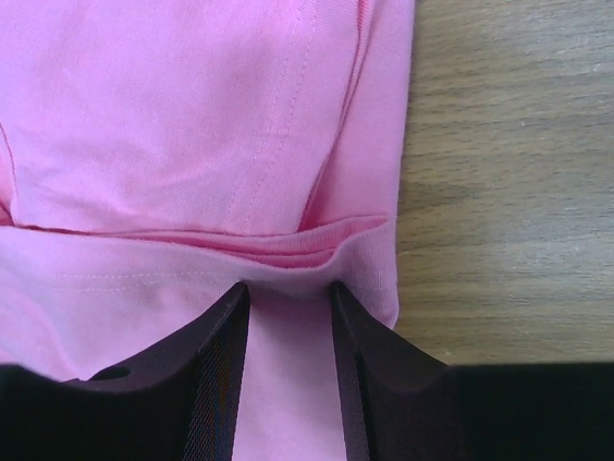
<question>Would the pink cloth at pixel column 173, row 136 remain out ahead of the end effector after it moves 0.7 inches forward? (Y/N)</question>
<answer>Y</answer>
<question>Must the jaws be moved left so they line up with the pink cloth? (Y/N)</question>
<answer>Y</answer>
